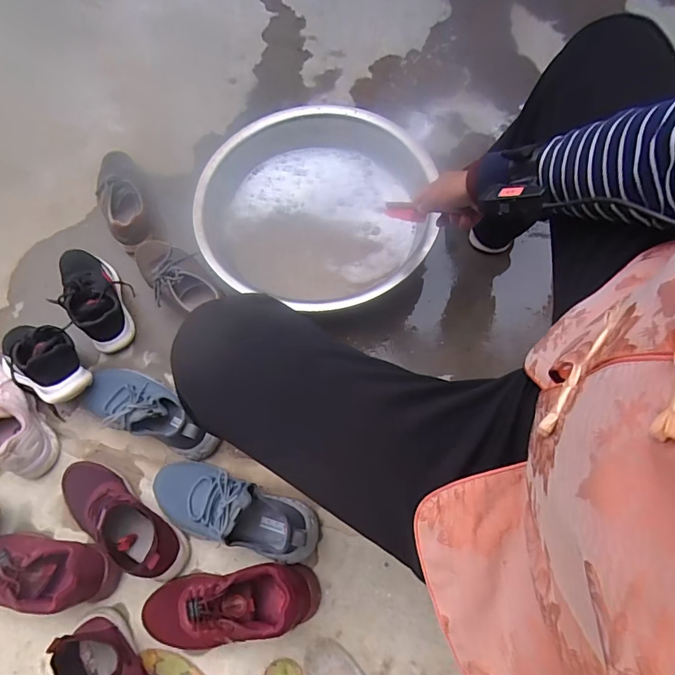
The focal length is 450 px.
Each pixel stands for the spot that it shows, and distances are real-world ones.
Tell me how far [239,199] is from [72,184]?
1.567ft

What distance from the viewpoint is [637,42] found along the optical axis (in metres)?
0.531

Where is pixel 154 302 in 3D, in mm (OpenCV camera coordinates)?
(-365, -70, 878)

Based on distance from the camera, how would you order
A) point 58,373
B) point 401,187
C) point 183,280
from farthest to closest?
point 401,187 > point 183,280 > point 58,373

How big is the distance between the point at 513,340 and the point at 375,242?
1.052ft

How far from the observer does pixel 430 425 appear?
1.337 feet

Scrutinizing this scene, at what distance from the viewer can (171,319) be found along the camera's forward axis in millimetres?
863

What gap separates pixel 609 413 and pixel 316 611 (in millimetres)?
633

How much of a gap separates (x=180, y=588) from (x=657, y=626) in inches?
26.15

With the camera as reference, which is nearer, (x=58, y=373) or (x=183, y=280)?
(x=58, y=373)

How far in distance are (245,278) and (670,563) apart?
2.425 ft

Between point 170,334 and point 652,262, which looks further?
point 170,334

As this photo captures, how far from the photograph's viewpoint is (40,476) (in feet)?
2.516

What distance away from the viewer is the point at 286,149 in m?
0.942

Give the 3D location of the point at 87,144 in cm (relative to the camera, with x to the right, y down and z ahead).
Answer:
(-64.7, -49.9, 113.1)

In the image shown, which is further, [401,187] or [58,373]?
[401,187]

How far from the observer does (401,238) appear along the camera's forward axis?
0.889 meters

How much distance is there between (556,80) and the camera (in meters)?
0.560

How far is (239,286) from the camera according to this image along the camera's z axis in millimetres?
792

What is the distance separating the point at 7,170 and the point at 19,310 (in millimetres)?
489

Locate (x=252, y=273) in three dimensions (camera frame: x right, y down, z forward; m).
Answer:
(-0.159, -0.120, 0.826)

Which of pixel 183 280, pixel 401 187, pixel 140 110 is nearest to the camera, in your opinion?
pixel 183 280

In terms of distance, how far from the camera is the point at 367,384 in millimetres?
412
